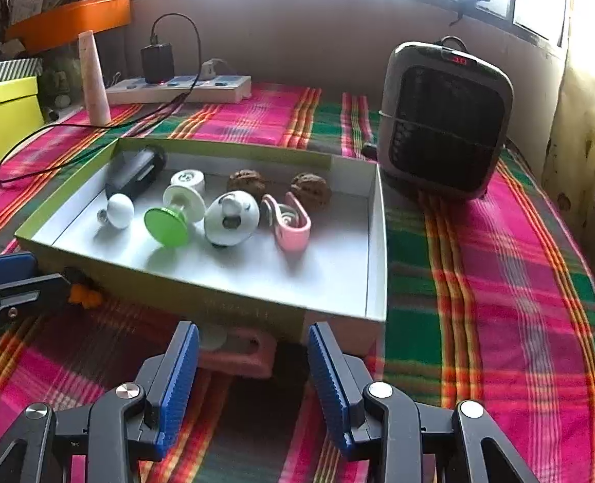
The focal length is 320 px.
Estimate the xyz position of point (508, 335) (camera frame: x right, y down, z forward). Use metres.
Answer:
(0.145, 0.061, 0.173)

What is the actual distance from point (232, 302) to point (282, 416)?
61mm

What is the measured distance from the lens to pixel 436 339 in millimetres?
170

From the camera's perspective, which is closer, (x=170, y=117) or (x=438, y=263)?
(x=438, y=263)

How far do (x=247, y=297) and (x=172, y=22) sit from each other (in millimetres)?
638

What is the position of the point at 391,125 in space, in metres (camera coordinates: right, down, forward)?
(0.084, -0.101, 0.255)

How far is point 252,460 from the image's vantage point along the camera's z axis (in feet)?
0.382

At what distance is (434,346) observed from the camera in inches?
6.55

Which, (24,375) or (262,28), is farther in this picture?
(262,28)

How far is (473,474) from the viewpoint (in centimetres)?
4.7

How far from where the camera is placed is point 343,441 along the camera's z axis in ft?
0.221

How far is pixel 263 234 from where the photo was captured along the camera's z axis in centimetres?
22.1

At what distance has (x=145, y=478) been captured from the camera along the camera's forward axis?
10.1 cm

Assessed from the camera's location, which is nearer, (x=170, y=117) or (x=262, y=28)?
(x=170, y=117)

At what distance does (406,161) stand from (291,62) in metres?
0.394

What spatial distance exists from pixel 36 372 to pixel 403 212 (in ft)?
0.952

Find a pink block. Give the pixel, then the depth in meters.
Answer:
(247, 356), 0.137 meters

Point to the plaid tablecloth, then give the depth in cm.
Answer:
(484, 266), 21.8 cm

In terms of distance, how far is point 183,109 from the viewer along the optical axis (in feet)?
1.311
